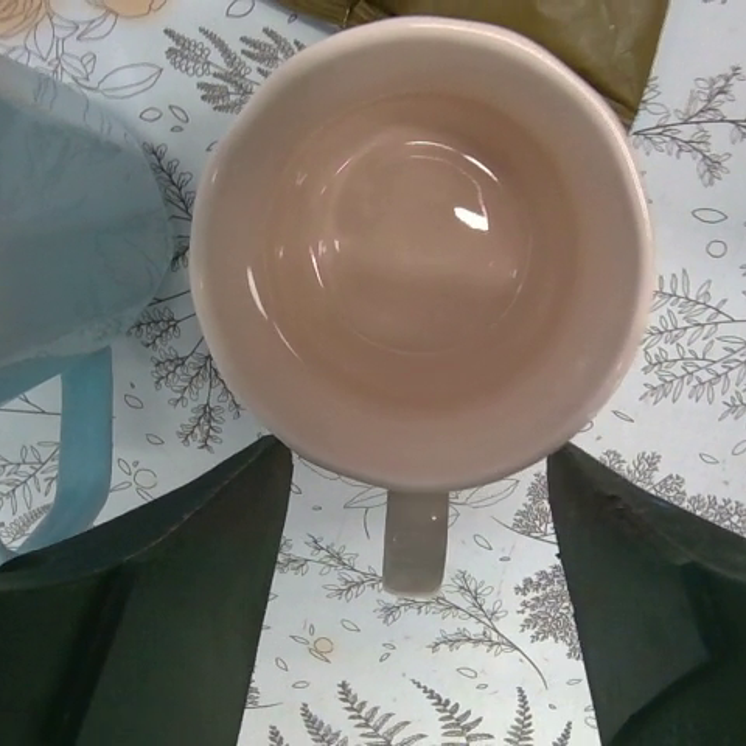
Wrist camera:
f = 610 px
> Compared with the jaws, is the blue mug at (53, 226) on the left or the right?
left
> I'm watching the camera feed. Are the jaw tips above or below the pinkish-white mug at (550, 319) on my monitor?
below
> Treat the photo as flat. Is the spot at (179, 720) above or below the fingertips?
below
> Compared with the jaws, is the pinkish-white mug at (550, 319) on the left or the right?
right
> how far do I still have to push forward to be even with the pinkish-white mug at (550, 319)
1.1 inches
